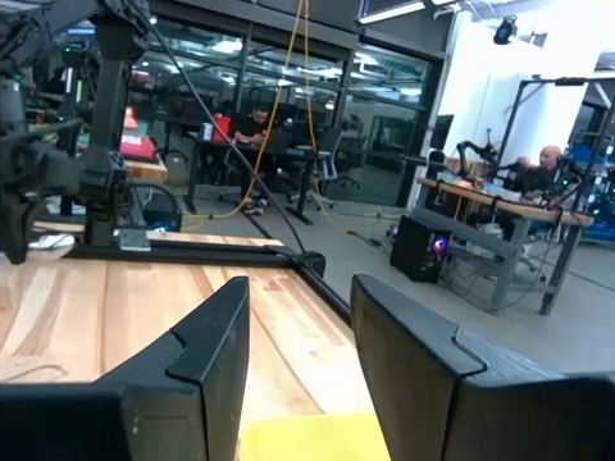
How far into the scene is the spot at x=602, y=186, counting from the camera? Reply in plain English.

It's 5.23 m away.

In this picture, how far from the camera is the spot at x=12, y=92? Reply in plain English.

It's 0.41 m away.

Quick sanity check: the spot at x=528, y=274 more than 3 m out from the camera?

yes

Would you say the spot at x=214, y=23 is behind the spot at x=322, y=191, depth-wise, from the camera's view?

no

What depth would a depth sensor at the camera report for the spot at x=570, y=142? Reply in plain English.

Roughly 4.40 m.

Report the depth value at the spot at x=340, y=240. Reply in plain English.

It's roughly 4.50 m from the lens.

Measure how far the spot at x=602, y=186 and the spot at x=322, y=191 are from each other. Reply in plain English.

The distance is about 3.30 m.

